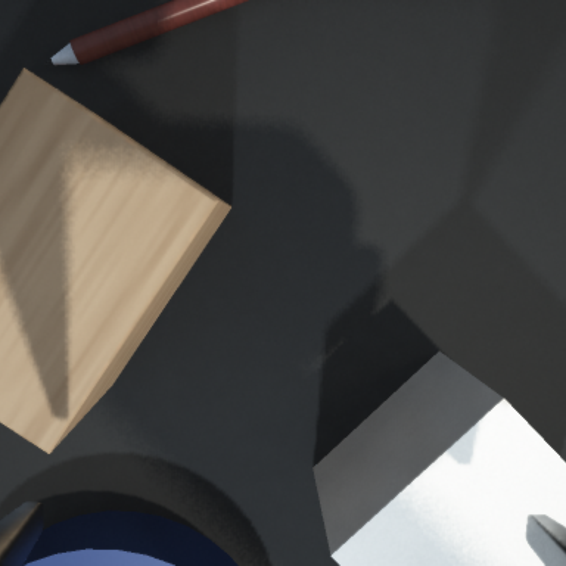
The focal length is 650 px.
Is the pointing axis of your fingers within 40 millimetres of the block at column 44, row 263?
No

In order to align with the block at column 451, row 481, should the arm translate left or right?
right

Need the vertical delta between the gripper's pointing axis and point column 307, row 183 in gripper coordinates. Report lengths in mm.
65 up

is point column 457, row 347 left of the jaws
No

